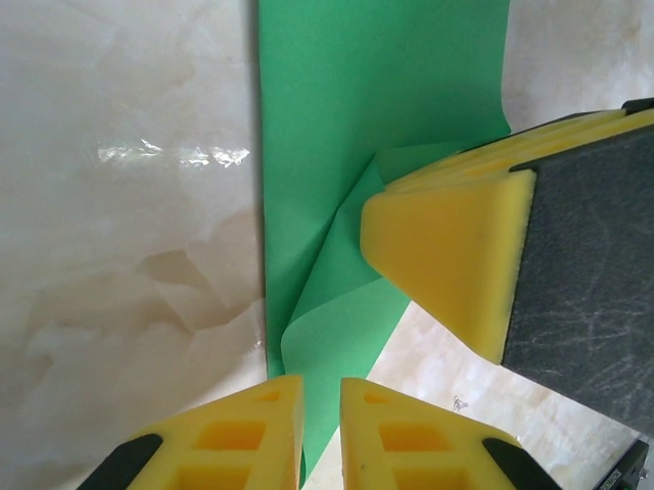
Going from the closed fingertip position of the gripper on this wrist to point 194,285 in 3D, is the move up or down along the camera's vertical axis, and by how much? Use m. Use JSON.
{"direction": "up", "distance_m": 0.026}

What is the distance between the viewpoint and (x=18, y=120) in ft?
0.208

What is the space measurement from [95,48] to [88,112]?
0.011 m

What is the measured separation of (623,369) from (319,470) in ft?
0.315

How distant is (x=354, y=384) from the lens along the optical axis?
84mm

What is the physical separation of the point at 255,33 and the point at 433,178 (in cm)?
4.8

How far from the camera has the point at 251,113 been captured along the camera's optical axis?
86mm

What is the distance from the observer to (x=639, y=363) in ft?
0.202

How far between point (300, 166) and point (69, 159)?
0.157ft

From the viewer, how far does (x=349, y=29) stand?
0.315 feet

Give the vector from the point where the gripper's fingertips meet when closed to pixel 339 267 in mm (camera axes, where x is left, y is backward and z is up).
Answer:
(-4, -14, 29)

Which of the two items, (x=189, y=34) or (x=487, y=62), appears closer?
(x=189, y=34)

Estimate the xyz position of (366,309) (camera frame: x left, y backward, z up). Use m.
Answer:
(-0.013, -0.118, -0.018)

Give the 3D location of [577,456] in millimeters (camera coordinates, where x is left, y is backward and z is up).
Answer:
(-200, -309, -162)

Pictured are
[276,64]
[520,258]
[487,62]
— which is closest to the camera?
[520,258]

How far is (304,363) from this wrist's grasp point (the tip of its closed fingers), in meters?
0.018

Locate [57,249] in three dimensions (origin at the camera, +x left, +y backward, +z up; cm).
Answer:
(4.7, -7.1, 0.0)

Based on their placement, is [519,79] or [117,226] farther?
[519,79]

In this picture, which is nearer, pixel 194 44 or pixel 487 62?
pixel 194 44

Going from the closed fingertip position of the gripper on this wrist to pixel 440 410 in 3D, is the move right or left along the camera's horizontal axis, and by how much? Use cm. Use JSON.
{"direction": "right", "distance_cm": 2.1}

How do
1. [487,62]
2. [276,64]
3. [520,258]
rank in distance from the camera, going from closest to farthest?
[520,258] < [276,64] < [487,62]

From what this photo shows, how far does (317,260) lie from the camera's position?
10.6 cm

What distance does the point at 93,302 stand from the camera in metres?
0.077

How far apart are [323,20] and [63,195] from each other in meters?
0.066

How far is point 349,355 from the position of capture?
0.119m

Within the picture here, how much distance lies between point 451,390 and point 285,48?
144 millimetres

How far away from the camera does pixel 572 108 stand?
0.559 feet
